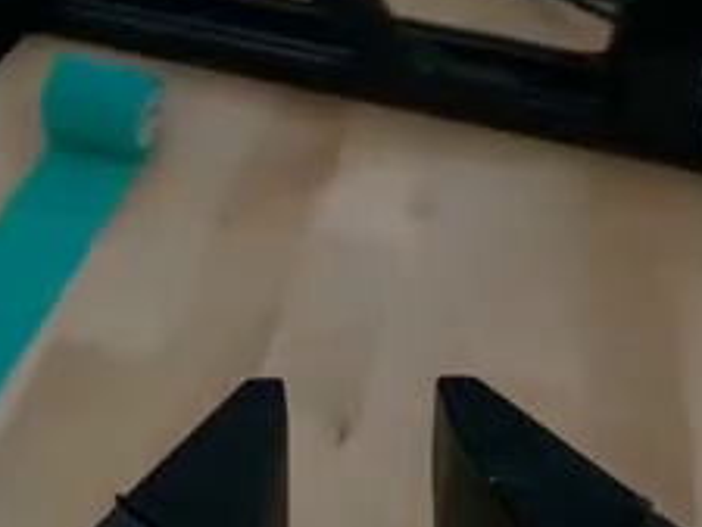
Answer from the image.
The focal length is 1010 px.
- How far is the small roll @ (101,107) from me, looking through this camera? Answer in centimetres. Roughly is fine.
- Depth: 50cm.
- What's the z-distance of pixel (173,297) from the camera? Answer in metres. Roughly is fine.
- The camera is 0.44m from pixel (173,297).
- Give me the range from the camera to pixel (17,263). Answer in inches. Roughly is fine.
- Depth: 17in.
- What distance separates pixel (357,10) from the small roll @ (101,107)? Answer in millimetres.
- Somewhere around 153mm.
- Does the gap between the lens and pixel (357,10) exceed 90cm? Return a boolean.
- false
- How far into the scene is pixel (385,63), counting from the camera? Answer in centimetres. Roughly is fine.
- Approximately 57cm.
